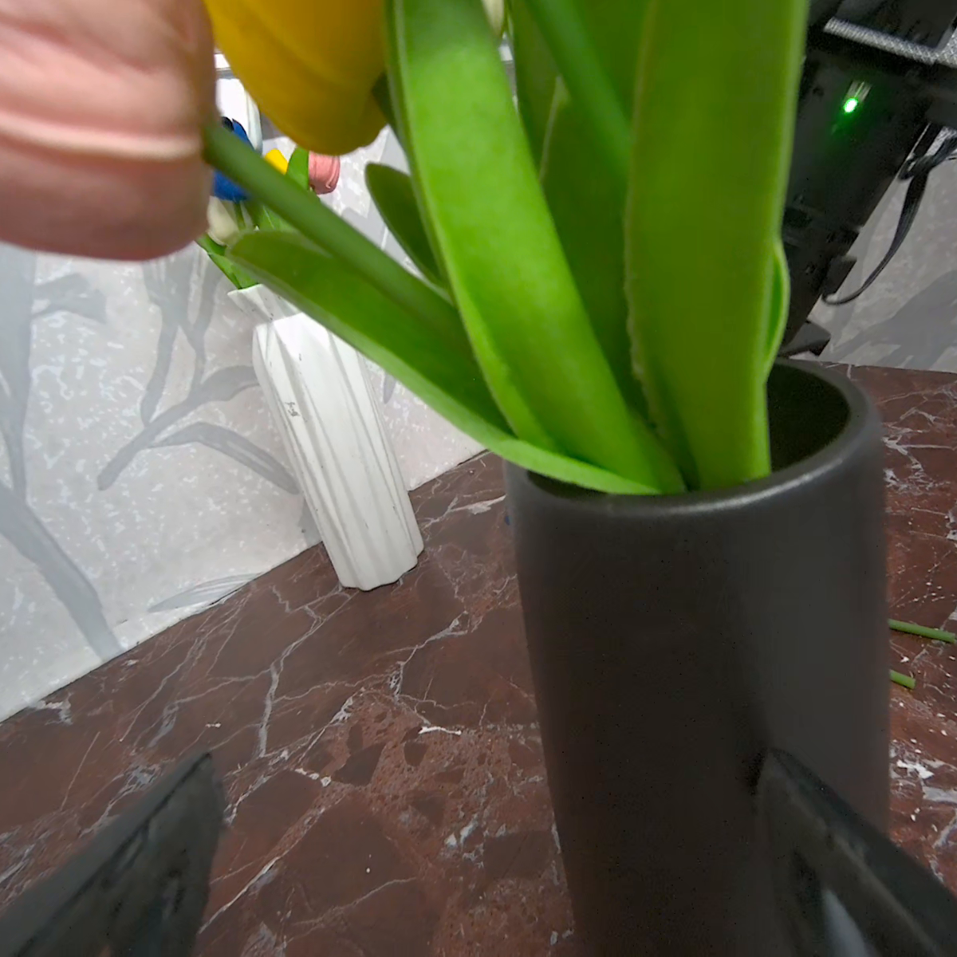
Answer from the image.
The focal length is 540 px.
If objects were handed over in order from the top of the image to the bottom, which of the pink tulip @ x=22, y=114 or the black vase @ x=702, y=603 would be handed over first?
Answer:
the pink tulip
If the right half of the photo were blacked out, could you still see the black vase @ x=702, y=603?
Answer:
no
Seen through the front of a slide of this image, which side holds the black vase @ x=702, y=603, right or left?
Answer:
right
